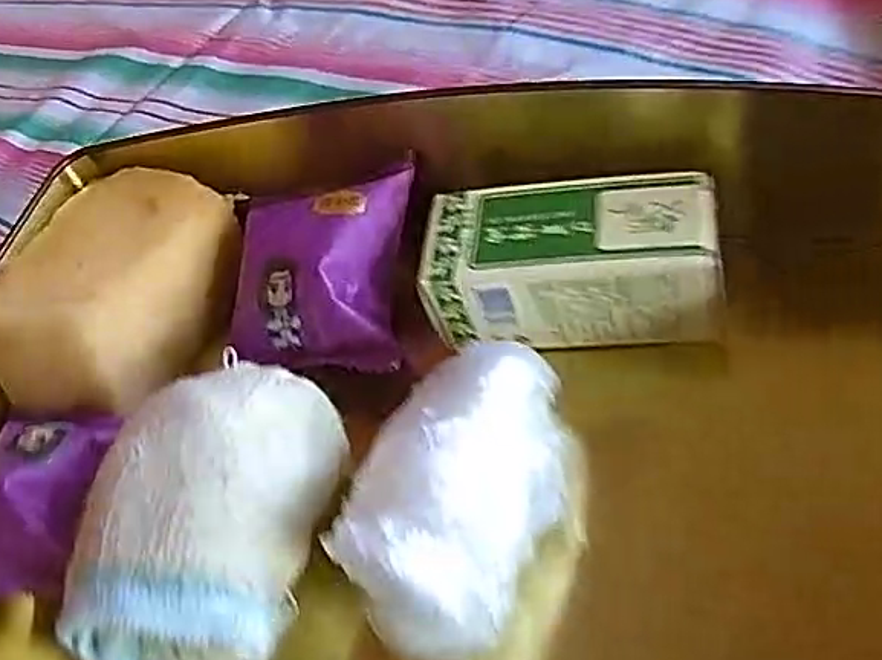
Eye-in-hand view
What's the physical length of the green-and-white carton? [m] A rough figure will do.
0.07 meters.

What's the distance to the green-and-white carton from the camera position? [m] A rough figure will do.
0.21 meters.

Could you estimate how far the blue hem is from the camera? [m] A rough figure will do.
0.19 meters.

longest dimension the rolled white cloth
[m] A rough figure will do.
0.07 meters.

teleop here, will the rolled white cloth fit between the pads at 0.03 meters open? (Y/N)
N.

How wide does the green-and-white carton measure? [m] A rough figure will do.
0.04 meters.

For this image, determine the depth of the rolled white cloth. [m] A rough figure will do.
0.19 meters.

